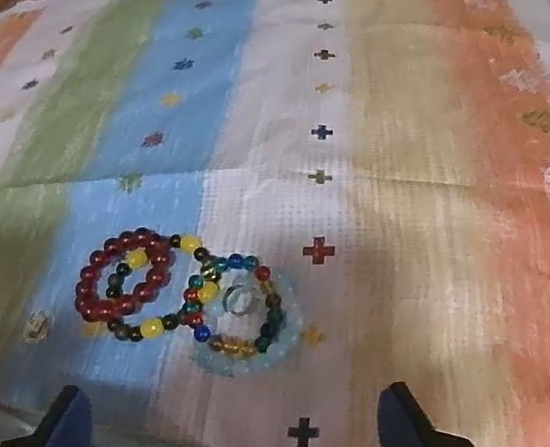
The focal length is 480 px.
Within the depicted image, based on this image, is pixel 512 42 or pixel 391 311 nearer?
pixel 391 311

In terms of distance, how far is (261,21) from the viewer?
505mm

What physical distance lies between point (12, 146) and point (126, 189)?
0.168 meters

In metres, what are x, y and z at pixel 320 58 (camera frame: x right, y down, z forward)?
(0.045, -0.159, 0.445)

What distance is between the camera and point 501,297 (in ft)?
0.892

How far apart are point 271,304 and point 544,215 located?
0.201 metres

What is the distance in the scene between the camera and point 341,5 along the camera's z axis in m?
0.510

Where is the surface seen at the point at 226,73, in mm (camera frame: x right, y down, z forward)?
(-45, -146, 449)

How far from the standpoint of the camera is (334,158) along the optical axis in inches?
13.96

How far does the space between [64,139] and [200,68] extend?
149mm

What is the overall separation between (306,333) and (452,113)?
229 mm

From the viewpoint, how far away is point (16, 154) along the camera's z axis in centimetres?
42.0

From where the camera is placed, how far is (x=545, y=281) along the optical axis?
274 millimetres

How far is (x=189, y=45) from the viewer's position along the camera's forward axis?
1.616 feet

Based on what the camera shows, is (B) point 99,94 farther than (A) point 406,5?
No

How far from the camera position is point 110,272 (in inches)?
12.53

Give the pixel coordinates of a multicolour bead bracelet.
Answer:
(234, 304)

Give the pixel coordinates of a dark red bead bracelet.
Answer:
(125, 284)

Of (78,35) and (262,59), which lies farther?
(78,35)
